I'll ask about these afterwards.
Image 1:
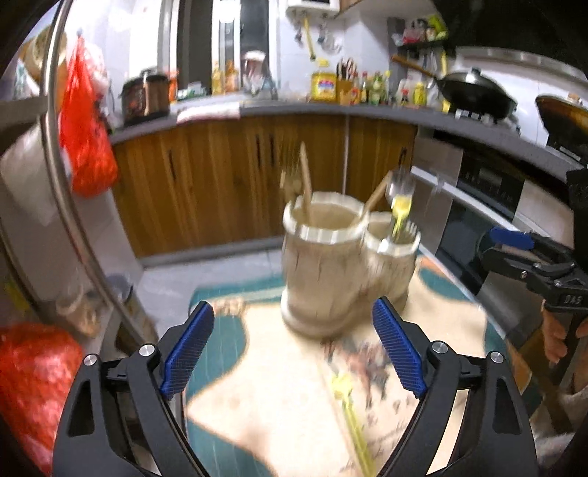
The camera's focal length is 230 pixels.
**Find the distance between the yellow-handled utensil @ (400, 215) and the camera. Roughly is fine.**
27 centimetres

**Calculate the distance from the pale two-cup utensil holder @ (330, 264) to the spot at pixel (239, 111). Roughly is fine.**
87 centimetres

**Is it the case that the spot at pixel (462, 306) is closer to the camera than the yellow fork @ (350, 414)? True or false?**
False

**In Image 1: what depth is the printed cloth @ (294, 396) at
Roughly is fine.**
20 centimetres

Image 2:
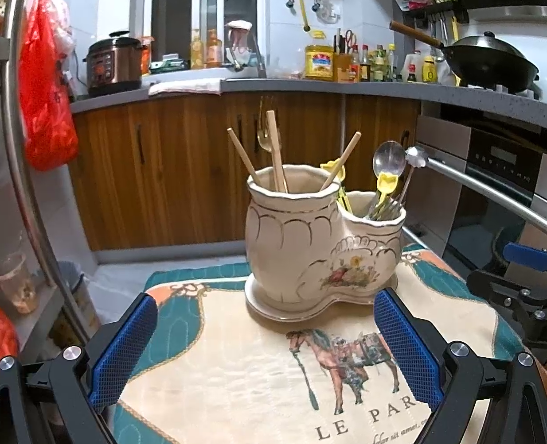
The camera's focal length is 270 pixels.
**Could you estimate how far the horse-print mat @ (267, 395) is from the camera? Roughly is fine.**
20 centimetres

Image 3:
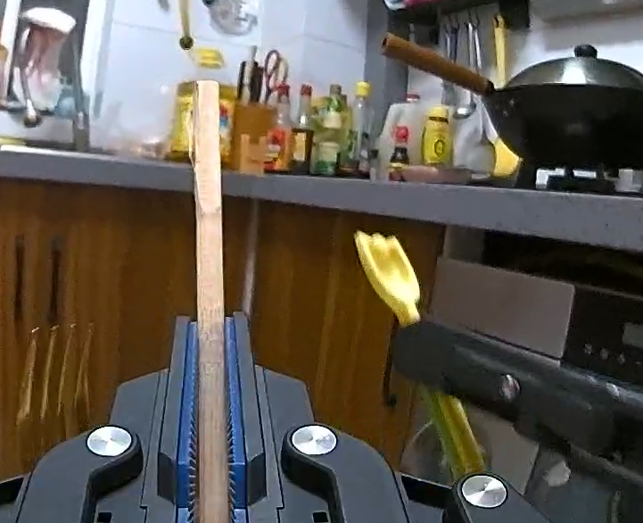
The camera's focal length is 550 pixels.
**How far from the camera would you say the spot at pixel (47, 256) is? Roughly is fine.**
84 centimetres

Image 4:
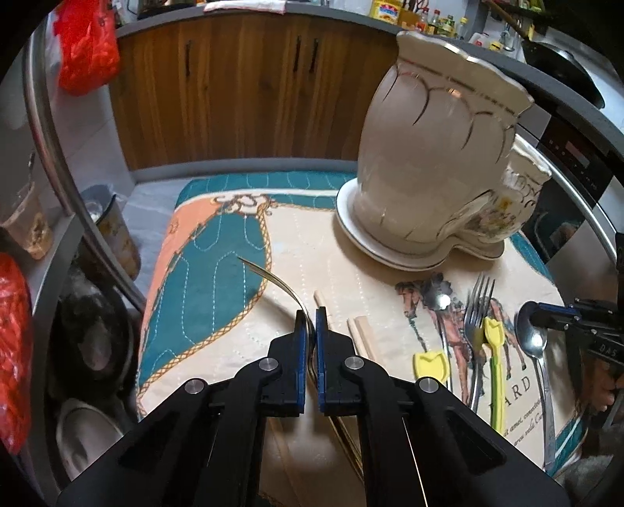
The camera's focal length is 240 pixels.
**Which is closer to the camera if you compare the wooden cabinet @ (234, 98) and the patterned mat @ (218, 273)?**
The patterned mat

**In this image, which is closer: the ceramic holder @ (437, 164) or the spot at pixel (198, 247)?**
The ceramic holder @ (437, 164)

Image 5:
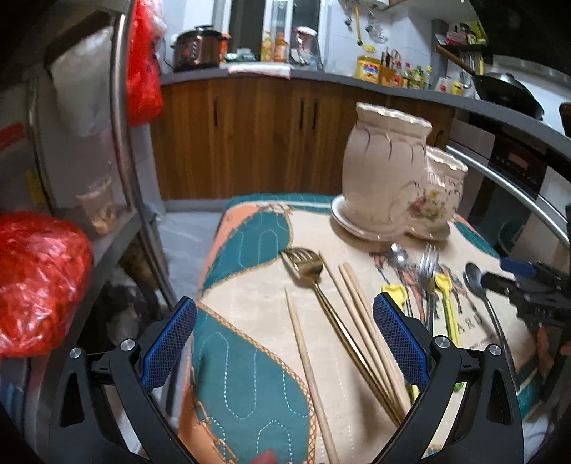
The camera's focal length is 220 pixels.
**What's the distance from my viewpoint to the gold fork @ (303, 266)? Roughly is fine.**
19 centimetres

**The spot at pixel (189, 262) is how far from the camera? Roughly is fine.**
90 centimetres

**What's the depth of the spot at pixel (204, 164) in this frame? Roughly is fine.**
103 centimetres

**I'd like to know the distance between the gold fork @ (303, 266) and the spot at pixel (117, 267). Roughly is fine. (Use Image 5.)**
64 centimetres

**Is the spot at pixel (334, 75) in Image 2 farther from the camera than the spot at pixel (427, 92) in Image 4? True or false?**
True

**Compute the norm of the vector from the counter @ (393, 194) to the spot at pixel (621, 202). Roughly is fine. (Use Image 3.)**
31 centimetres

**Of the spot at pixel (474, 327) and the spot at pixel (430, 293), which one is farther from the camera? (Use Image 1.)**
The spot at pixel (430, 293)

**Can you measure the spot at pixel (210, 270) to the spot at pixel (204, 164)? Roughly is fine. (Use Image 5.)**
98 centimetres

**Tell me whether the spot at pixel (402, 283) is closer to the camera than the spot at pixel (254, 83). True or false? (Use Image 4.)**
True

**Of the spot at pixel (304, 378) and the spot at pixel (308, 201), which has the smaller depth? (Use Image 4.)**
The spot at pixel (304, 378)

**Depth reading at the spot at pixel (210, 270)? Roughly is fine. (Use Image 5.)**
21 centimetres

